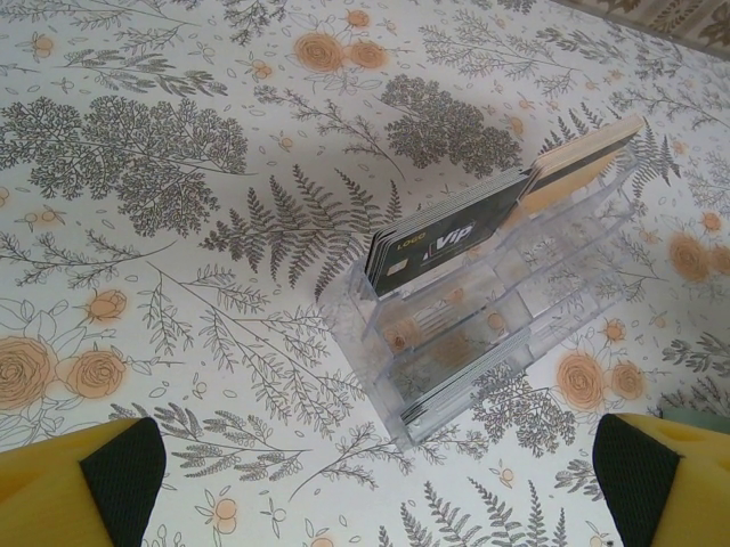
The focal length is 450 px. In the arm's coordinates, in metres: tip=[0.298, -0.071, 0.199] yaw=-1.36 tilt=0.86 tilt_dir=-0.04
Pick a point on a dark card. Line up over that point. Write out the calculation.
Dark card: at (439, 242)
Where the gripper would land: (288, 444)
Error right in the image: about 0.056 m
Error up in the image: about 0.090 m
Image right, in the arm's axes = (cos(yaw), sin(yaw)) = (cos(-1.36), sin(-1.36)) = (0.209, -0.978)
Image up, in the arm's axes = (-sin(yaw), cos(yaw)) = (0.978, 0.209)
Move = error right * image right + error up * image up = 0.056 * (0.209, -0.978) + 0.090 * (0.978, 0.209) = (0.100, -0.036) m
Goal = tip + move = (0.298, -0.071) + (0.100, -0.036) = (0.398, -0.107) m
Distance to move = sqrt(0.100^2 + (-0.036)^2) = 0.106 m
Lined up before moving (within 0.02 m)? 0.106 >= 0.02, so no
